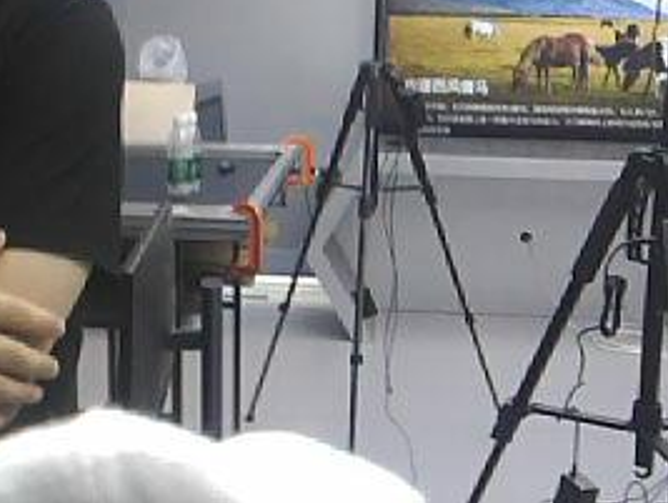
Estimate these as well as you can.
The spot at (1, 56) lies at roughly 0.870 m from the camera.
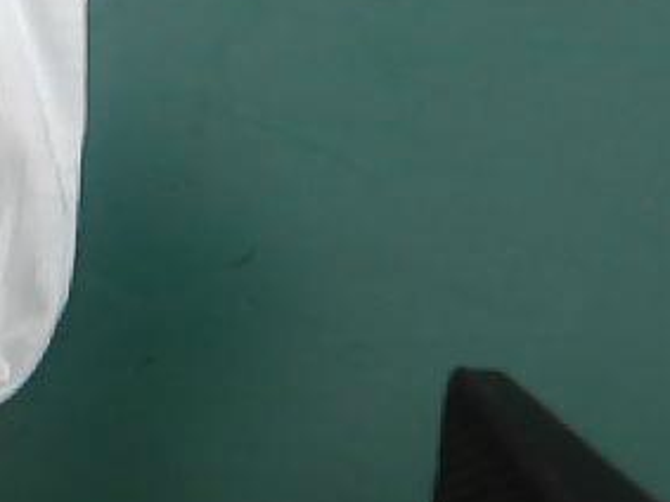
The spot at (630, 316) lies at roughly 0.285 m from the camera.
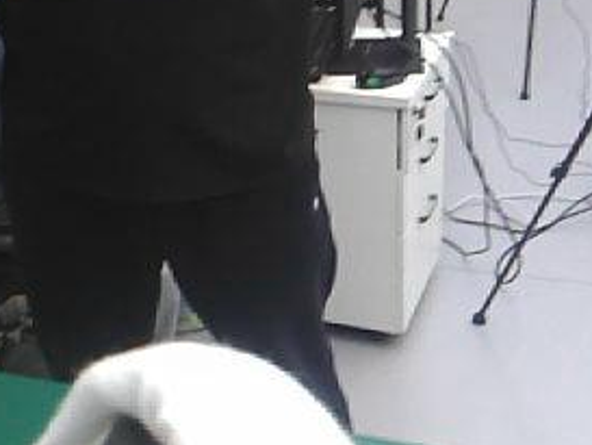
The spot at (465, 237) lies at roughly 2.717 m from the camera.
